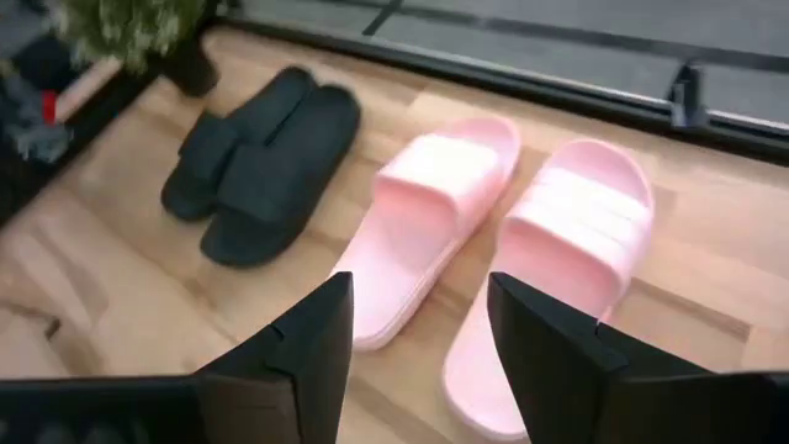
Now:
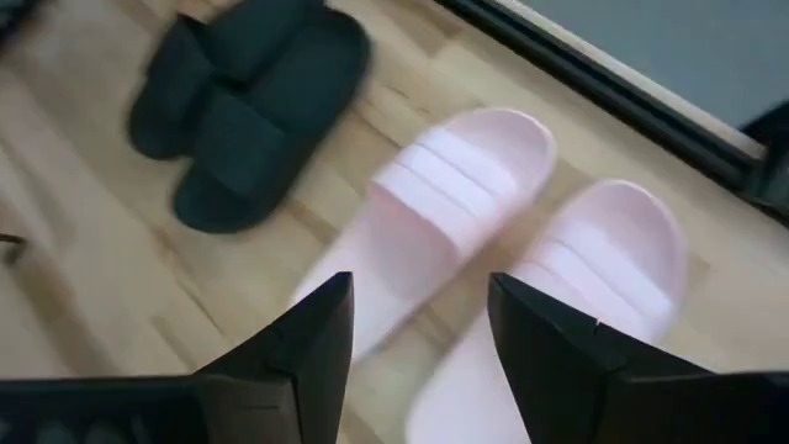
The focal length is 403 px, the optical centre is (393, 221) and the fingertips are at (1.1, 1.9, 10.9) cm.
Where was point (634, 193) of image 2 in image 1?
[591, 144]
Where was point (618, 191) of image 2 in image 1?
[579, 146]
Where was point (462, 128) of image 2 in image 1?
[444, 134]
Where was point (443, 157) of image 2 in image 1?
[433, 147]
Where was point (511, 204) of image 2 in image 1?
[496, 170]
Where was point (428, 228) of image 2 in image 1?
[433, 202]
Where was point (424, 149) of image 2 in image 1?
[419, 144]
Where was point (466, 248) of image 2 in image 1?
[469, 212]
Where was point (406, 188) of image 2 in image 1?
[408, 170]
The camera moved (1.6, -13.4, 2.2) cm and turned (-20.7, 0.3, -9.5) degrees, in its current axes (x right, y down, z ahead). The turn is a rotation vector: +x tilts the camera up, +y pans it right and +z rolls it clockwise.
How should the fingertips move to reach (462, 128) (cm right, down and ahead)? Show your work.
Match in image 1: (444, 134)
Lens distortion: small
Without the rotation = (444, 134) rotated by (20.7, -0.3, 9.5) degrees = (479, -27)
Shift in y = -27 − 128 = -155 px
Pixels from centre = -27 − 221 = -248 px
Depth = (focal length × move down − pixels from centre × move ahead) / shift = (403 × (-13.4) − (-248) × 2.2) / (-155) = (-5400.2 − (-545.6)) / (-155) = -4854.6 / (-155) = 31.3 cm
Right of the camera = (x − centre x) × depth / focal length = (462 − 393) × 31.3 / 403 = 5.4 cm
Down from the camera = (y − centre y) × depth / focal length = (128 − 221) × 31.3 / 403 = -7.2 cm
From the fingertips = (right, down, depth) − fingertips = (5.4, -7.2, 31.3) − (1.1, 1.9, 10.9) = (4.3, -9.1, 20.4) cm
Would closing now pinch that exact spot? no
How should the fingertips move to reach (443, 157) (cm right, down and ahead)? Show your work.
Match in image 1: (433, 147)
Lens distortion: small
Without the rotation = (433, 147) rotated by (20.7, -0.3, 9.5) degrees = (463, -12)
Shift in y = -12 − 157 = -169 px
Pixels from centre = -12 − 221 = -233 px
Depth = (focal length × move down − pixels from centre × move ahead) / shift = (403 × (-13.4) − (-233) × 2.2) / (-169) = (-5400.2 − (-512.6)) / (-169) = -4887.6 / (-169) = 28.9 cm
Right of the camera = (x − centre x) × depth / focal length = (443 − 393) × 28.9 / 403 = 3.6 cm
Down from the camera = (y − centre y) × depth / focal length = (157 − 221) × 28.9 / 403 = -4.6 cm
From the fingertips = (right, down, depth) − fingertips = (3.6, -4.6, 28.9) − (1.1, 1.9, 10.9) = (2.5, -6.5, 18.0) cm
Would closing now pinch that exact spot? no
